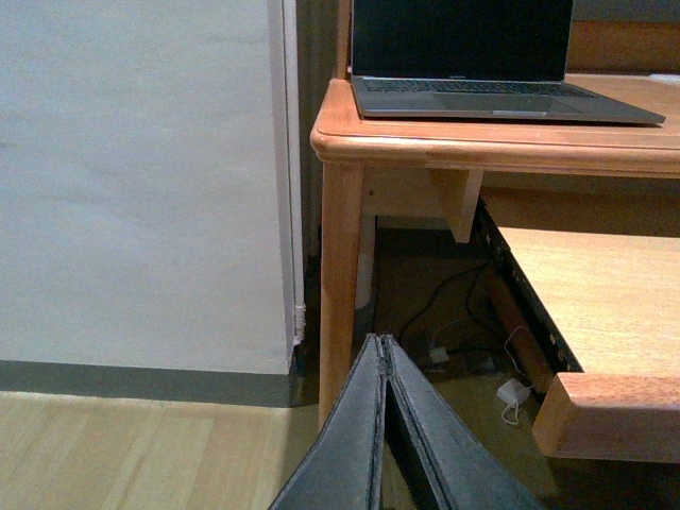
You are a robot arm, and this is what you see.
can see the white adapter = yes
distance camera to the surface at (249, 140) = 67.1 cm
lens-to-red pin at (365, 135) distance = not in this picture
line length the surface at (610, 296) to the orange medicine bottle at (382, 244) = not visible
